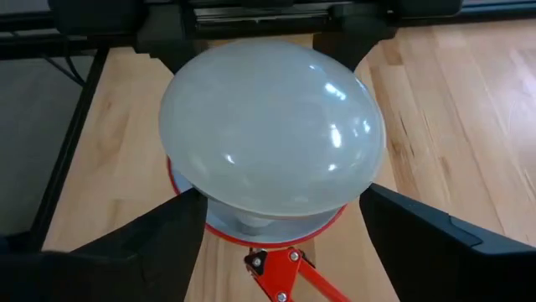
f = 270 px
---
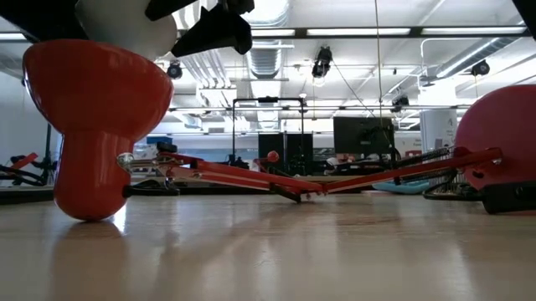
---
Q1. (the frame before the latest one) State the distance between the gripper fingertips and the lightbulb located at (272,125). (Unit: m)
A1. 0.036 m

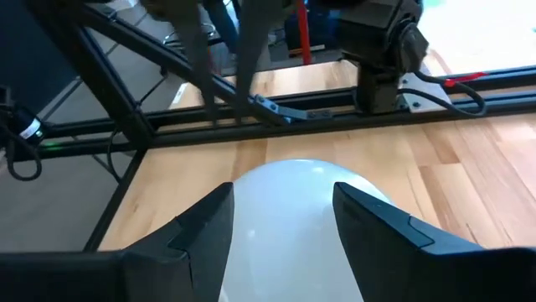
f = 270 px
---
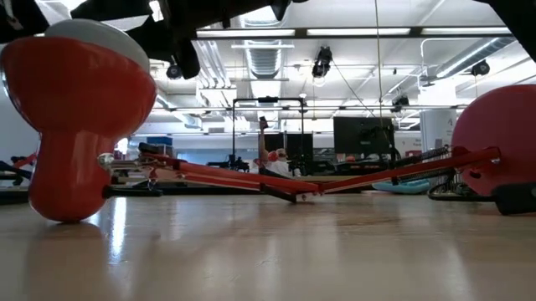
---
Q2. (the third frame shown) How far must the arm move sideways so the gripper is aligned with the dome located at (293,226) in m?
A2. right by 0.001 m

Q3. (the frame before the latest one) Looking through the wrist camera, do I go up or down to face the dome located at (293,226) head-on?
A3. down

